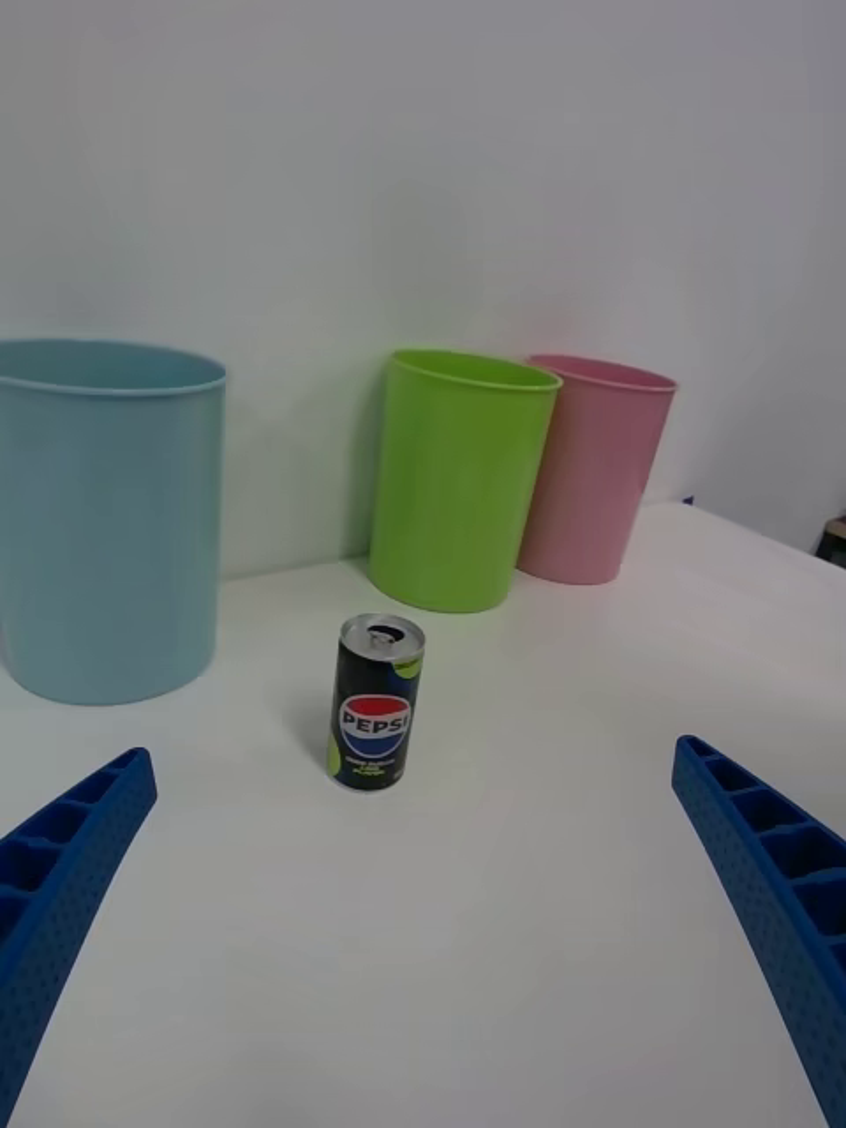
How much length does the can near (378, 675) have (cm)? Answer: Approximately 11.2 cm
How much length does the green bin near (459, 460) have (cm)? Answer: Approximately 25.7 cm
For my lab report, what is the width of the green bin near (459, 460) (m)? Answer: Approximately 0.143 m
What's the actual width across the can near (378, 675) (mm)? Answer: Approximately 50 mm
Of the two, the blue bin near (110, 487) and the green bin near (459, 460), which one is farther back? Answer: The green bin
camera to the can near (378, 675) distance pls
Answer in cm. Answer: Approximately 40.2 cm
